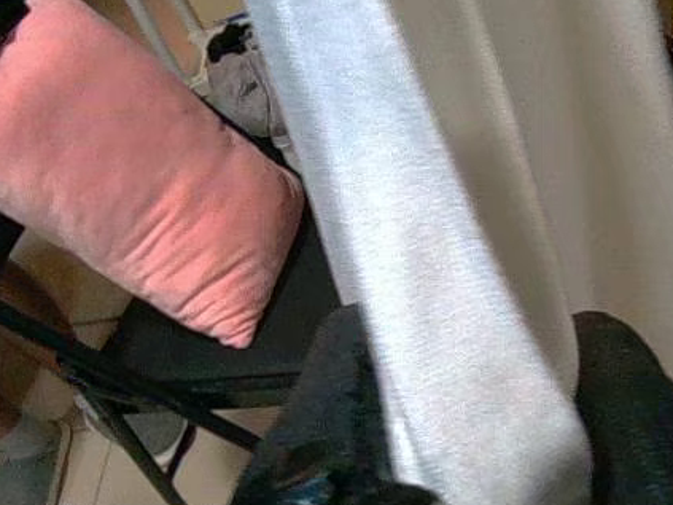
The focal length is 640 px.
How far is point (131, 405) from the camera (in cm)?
76.8
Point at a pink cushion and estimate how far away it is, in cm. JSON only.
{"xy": [73, 133], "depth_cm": 64.5}
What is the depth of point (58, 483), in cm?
119.1
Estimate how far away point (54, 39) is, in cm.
67.1
